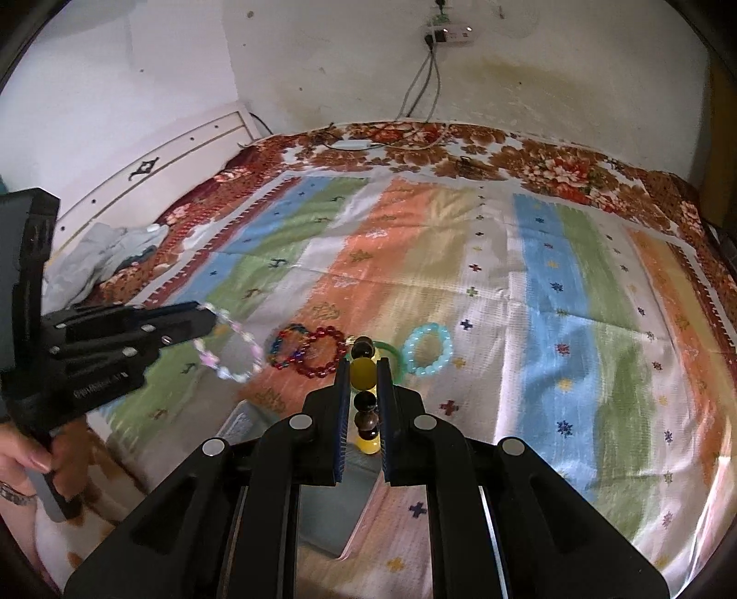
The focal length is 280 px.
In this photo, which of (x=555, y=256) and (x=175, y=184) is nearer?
(x=555, y=256)

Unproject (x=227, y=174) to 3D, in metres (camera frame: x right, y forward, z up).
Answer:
(-0.537, 0.910, 0.488)

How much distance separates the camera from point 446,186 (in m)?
0.646

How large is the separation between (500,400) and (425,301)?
0.171m

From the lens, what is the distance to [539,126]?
73.2 centimetres

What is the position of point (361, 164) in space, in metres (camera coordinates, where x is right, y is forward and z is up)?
(-0.020, 0.817, 0.431)

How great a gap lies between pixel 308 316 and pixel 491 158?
743 millimetres

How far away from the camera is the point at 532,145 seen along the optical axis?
0.728 m

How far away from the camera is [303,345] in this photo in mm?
356

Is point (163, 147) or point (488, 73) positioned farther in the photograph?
point (163, 147)

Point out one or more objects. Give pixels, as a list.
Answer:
- pale pink-and-white beaded bracelet [228,348]

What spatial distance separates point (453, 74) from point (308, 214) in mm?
751

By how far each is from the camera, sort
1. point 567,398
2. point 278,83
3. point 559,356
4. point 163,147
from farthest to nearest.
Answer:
point 278,83, point 163,147, point 559,356, point 567,398

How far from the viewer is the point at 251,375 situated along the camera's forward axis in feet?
1.070

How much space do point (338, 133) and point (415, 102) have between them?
12.97 inches

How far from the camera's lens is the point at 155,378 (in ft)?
1.056

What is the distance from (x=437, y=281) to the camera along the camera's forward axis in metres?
0.410

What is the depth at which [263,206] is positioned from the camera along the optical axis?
0.688 m
